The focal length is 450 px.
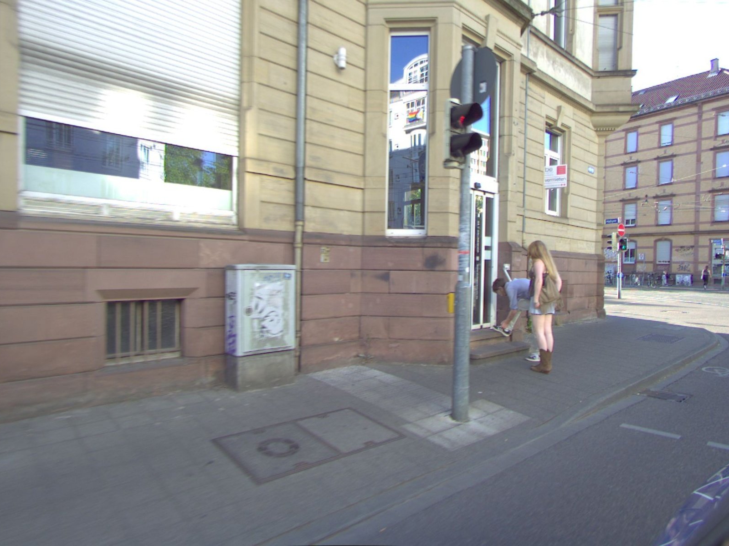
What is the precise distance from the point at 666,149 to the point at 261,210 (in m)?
51.4

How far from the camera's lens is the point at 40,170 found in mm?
4177

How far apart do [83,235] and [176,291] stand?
3.47 feet

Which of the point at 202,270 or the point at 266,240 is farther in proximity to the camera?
the point at 266,240

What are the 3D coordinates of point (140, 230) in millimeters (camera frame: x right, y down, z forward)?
(-2268, -410, 4476)

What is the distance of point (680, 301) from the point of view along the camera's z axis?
18.7m

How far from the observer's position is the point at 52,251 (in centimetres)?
400

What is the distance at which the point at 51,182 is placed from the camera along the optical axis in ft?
14.0

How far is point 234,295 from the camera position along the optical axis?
4.88 m

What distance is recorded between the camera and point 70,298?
4.11 m

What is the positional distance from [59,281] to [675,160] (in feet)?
175

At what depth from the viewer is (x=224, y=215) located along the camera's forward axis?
17.9 ft

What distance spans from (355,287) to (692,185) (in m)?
48.9

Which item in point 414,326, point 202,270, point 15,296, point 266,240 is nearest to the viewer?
point 15,296

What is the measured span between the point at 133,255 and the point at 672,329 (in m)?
11.1

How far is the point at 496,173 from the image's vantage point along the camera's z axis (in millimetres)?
7686

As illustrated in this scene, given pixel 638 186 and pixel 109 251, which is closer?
pixel 109 251

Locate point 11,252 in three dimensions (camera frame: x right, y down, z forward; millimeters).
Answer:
(-3055, -167, 3783)

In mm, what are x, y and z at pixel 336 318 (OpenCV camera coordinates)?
(-386, 601, 6175)

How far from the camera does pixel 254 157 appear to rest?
5.44m

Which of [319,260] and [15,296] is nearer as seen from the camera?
[15,296]

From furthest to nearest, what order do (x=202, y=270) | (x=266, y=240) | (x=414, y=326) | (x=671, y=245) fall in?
(x=671, y=245) → (x=414, y=326) → (x=266, y=240) → (x=202, y=270)

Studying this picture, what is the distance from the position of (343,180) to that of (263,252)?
1558 mm
